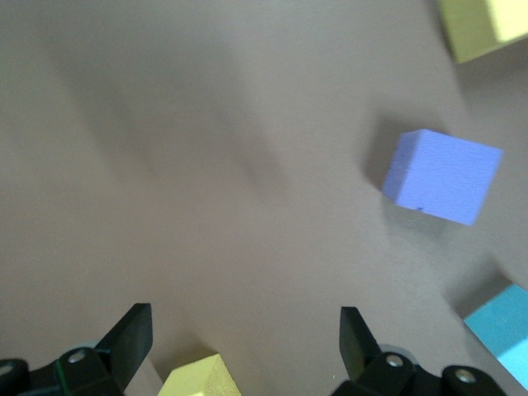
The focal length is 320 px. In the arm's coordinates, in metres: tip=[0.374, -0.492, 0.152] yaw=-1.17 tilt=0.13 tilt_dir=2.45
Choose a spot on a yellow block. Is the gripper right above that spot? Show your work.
Yellow block: pixel (206, 377)
Going straight down, the gripper lands at: (275, 239)
Gap right in the picture ≈ -0.067 m
Gap up in the picture ≈ -0.129 m
Picture right, in the arm's axes = (cos(yaw), sin(yaw)) = (cos(-1.17), sin(-1.17)) = (0.390, -0.921)
Picture up, in the arm's axes = (-sin(yaw), cos(yaw)) = (0.921, 0.390)
Move = gap right · picture right + gap up · picture up = -0.067 · (0.390, -0.921) + (-0.129) · (0.921, 0.390) = (-0.145, 0.011) m
Target = tip + move = (0.374, -0.492) + (-0.145, 0.011) = (0.229, -0.481) m
Length of the move = √((-0.145)² + 0.011²) = 0.145 m
Lined up (within 0.02 m)? 0.145 ≥ 0.02, so no
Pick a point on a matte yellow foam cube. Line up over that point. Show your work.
Matte yellow foam cube: pixel (481, 26)
Going straight down, the gripper lands at: (275, 239)
Gap right in the picture ≈ 0.156 m
Gap up in the picture ≈ 0.172 m
Picture right, in the arm's axes = (cos(yaw), sin(yaw)) = (cos(-1.17), sin(-1.17)) = (0.390, -0.921)
Picture up, in the arm's axes = (-sin(yaw), cos(yaw)) = (0.921, 0.390)
Move = gap right · picture right + gap up · picture up = 0.156 · (0.390, -0.921) + 0.172 · (0.921, 0.390) = (0.219, -0.077) m
Target = tip + move = (0.374, -0.492) + (0.219, -0.077) = (0.593, -0.569) m
Length of the move = √(0.219² + (-0.077)²) = 0.232 m
Lined up already (within 0.02 m)? 0.232 ≥ 0.02, so no
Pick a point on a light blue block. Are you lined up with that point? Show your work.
Light blue block: pixel (440, 175)
Going straight down, the gripper lands at: (275, 239)
Gap right in the picture ≈ 0.129 m
Gap up in the picture ≈ 0.067 m
Picture right, in the arm's axes = (cos(yaw), sin(yaw)) = (cos(-1.17), sin(-1.17)) = (0.390, -0.921)
Picture up, in the arm's axes = (-sin(yaw), cos(yaw)) = (0.921, 0.390)
Move = gap right · picture right + gap up · picture up = 0.129 · (0.390, -0.921) + 0.067 · (0.921, 0.390) = (0.112, -0.093) m
Target = tip + move = (0.374, -0.492) + (0.112, -0.093) = (0.486, -0.585) m
Length of the move = √(0.112² + (-0.093)²) = 0.146 m
Lined up (within 0.02 m)? 0.146 ≥ 0.02, so no
